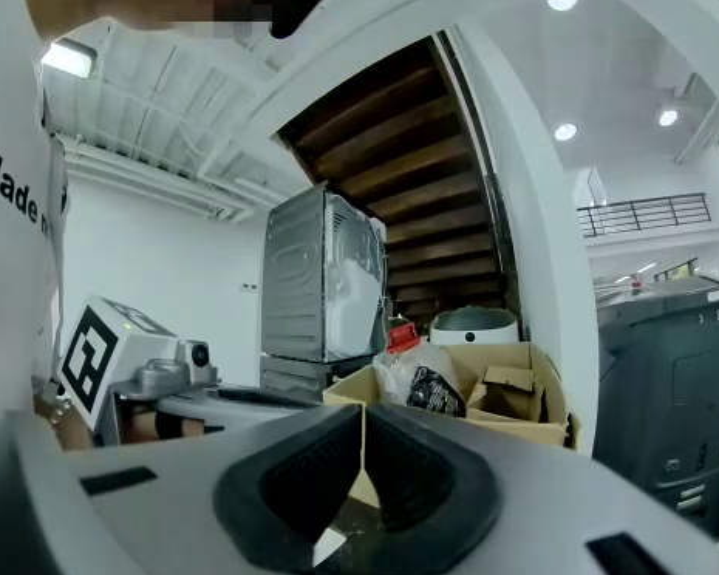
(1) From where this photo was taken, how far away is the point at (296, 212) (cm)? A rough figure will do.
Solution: 115 cm
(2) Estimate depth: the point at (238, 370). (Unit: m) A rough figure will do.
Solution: 2.37 m
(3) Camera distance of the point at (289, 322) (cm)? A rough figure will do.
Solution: 107 cm
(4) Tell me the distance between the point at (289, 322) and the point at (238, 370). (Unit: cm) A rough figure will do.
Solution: 182 cm
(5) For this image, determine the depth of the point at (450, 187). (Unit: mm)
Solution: 1563 mm
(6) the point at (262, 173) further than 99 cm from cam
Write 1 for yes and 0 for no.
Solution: 1
